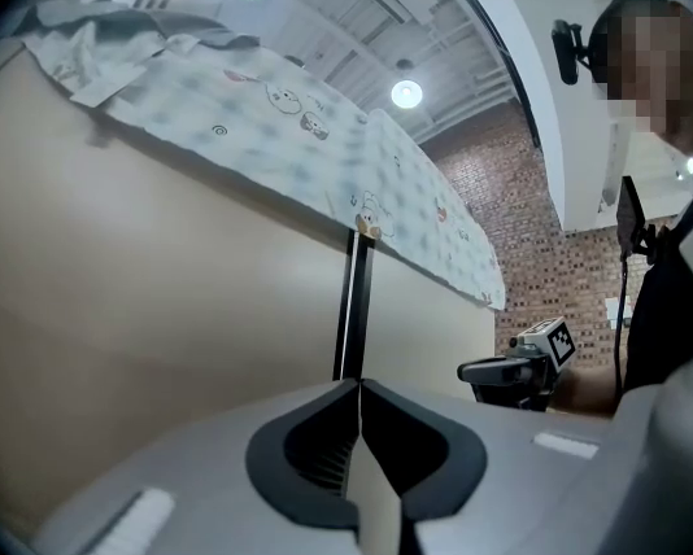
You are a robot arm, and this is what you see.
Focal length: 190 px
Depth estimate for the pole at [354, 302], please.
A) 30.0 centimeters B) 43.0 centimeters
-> A
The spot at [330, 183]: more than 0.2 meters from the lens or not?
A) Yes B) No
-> A
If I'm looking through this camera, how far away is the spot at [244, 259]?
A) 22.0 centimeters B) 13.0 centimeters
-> A
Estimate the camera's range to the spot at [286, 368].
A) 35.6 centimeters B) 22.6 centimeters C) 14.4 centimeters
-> B
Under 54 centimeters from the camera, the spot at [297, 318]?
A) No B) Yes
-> B
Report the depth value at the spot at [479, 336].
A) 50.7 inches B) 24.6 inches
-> B
